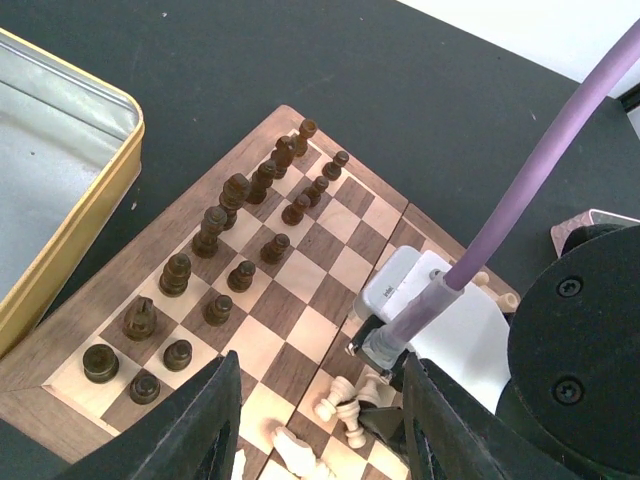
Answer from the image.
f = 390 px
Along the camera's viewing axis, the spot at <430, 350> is 15.9 centimetres out.
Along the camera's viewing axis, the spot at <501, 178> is 48.1 centimetres out.
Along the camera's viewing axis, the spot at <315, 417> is 24.4 centimetres out.
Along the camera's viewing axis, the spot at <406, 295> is 16.7 centimetres out.
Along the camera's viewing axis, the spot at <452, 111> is 49.6 centimetres out.
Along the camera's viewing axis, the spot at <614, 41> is 68.1 centimetres out.
